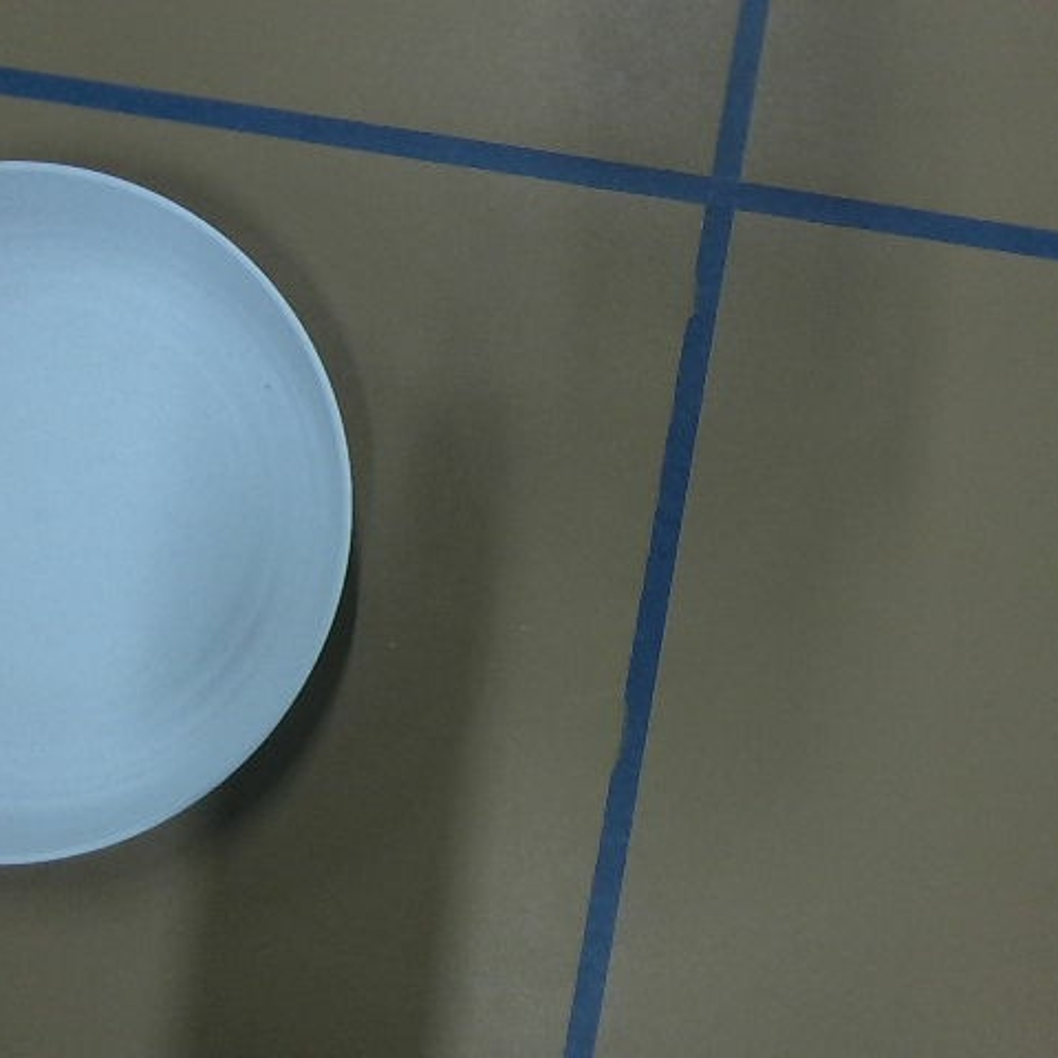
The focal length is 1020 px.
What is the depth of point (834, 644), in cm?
35.5
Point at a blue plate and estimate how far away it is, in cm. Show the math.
Location: (76, 508)
Edges: (103, 175), (103, 847)
Size in the image = 847 - 175 = 672 px
True size ~ 22.3 cm
Distance = focal length * true size / size in the image = 1020 * 22.3 / 672 = 33.8 cm
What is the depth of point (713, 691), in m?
0.355
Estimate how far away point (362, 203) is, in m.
0.362
